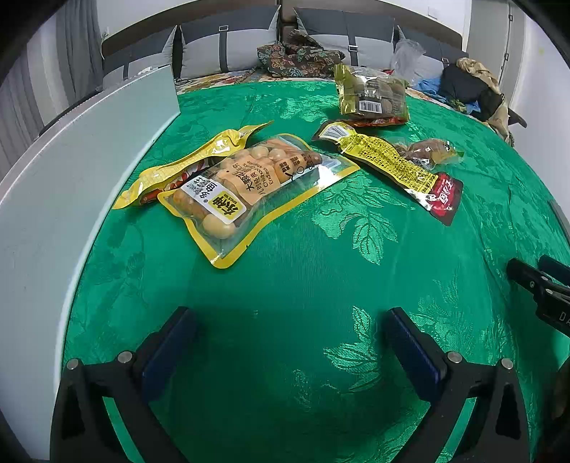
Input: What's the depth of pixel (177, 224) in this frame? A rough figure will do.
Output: Roughly 155 millimeters
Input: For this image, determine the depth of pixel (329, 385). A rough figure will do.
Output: Roughly 87 millimeters
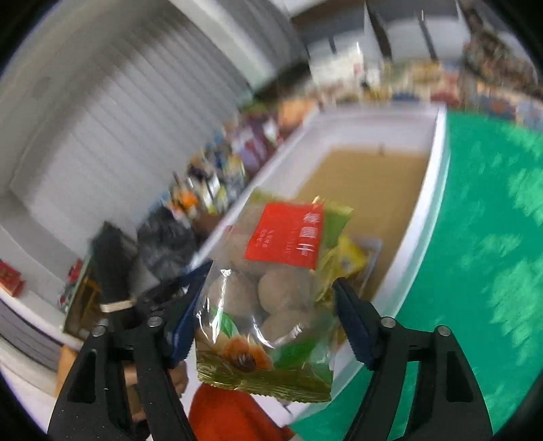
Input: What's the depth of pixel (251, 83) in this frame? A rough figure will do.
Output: Roughly 1578 millimeters
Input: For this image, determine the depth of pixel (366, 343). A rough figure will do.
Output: Roughly 67 millimeters
